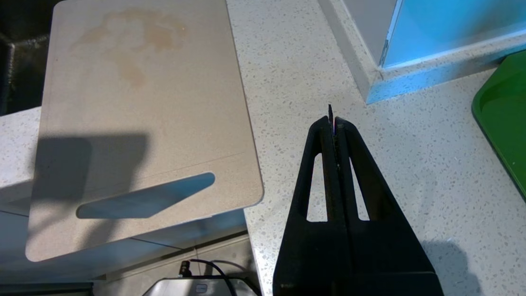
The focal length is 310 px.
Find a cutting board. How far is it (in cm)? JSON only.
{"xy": [141, 108], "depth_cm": 38.2}
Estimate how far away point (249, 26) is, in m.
0.433
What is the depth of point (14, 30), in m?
0.693
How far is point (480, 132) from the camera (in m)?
0.356
